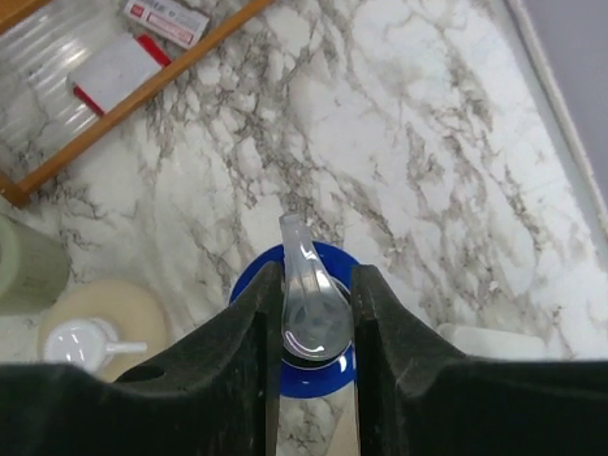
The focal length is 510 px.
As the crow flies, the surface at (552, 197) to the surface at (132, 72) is 18.0 inches.
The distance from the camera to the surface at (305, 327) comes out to 5.9 inches.
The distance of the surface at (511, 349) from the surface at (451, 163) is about 7.8 inches.
